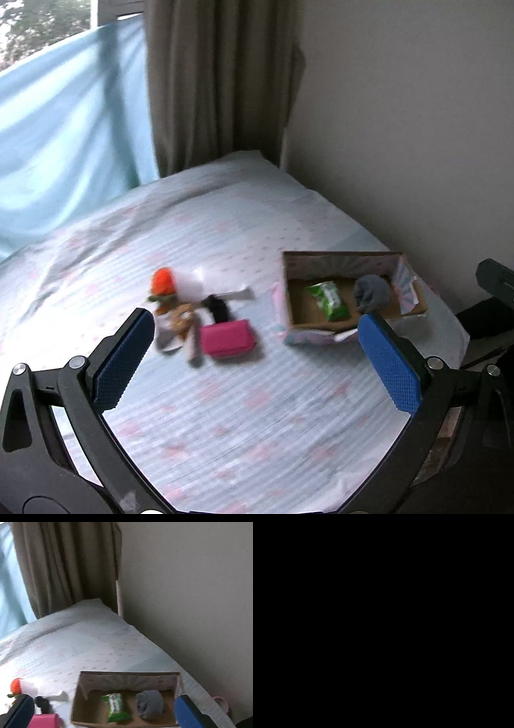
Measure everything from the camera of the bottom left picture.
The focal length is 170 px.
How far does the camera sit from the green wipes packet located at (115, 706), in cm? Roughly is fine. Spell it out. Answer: forty-three centimetres
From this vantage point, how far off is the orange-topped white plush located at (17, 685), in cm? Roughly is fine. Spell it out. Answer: forty-six centimetres
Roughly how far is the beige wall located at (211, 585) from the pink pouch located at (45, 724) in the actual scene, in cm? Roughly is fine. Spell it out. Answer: sixty-nine centimetres
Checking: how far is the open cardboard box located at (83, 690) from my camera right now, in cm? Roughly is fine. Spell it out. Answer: forty-seven centimetres
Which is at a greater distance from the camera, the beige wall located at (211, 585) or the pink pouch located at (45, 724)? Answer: the beige wall
